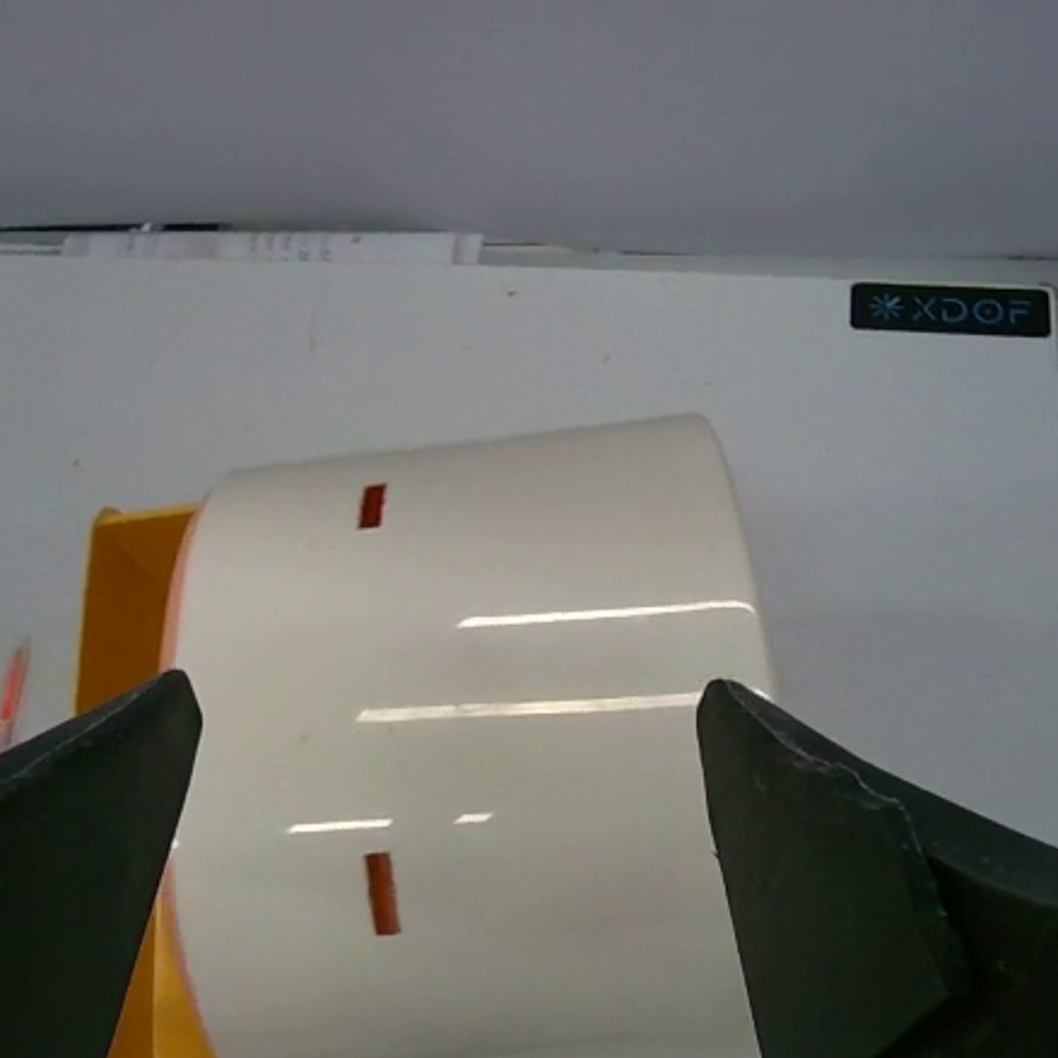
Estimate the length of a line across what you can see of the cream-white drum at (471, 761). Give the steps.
True size ~ 17.9 cm
Edges: (452, 449), (490, 1050)
Size in the image = sqrt((490 - 452)**2 + (1050 - 449)**2) = 602 px
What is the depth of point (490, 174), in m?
0.596
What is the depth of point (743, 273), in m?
0.605
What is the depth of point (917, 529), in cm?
50.6
